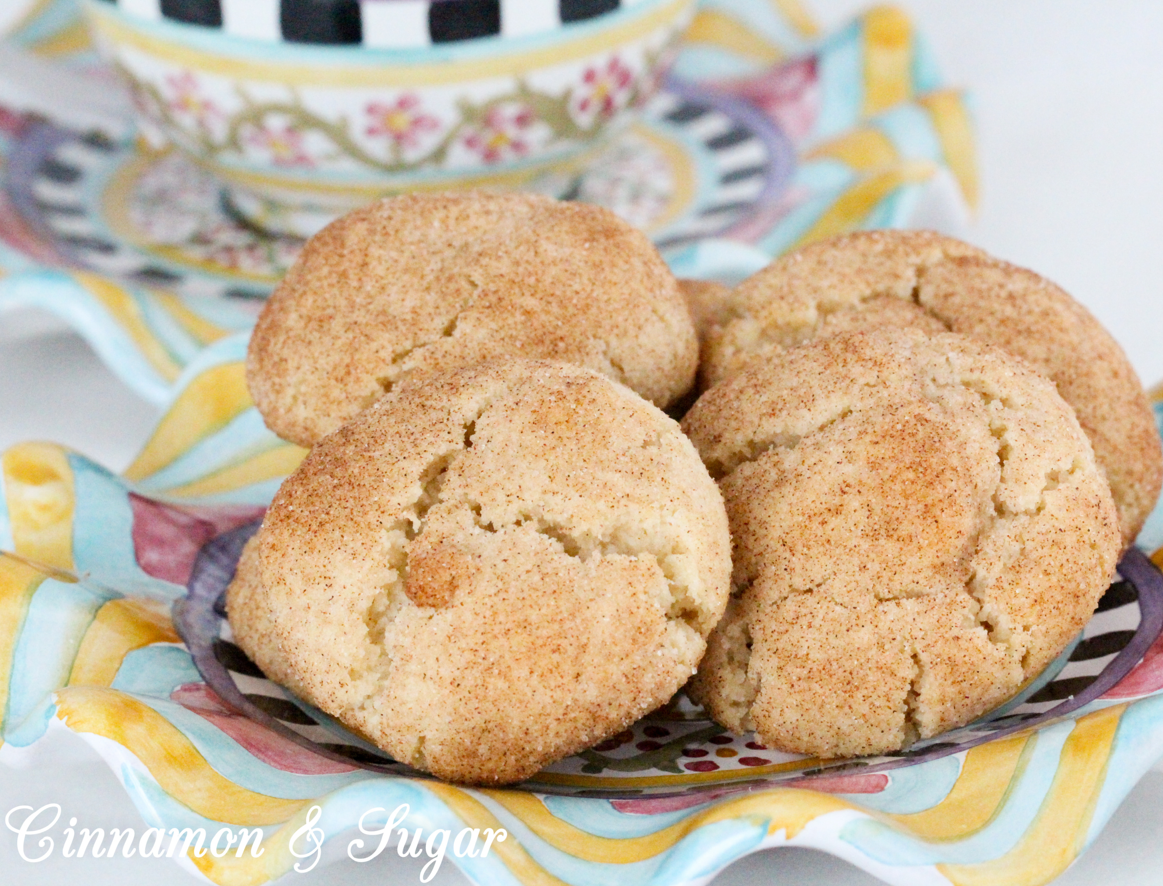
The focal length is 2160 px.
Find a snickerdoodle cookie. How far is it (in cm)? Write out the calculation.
Position in the image: (494, 566)
Edges: (236, 629), (725, 514)
Apparent size = √((725 - 236)² + (629 - 514)²) = 502 px
Physical size ≈ 7.2 cm
Depth = focal length · physical size / apparent size = 2160 · 7.2 / 502 = 31.0 cm
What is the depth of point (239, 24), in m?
0.452
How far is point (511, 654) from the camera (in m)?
0.302
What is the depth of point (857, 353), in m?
0.331
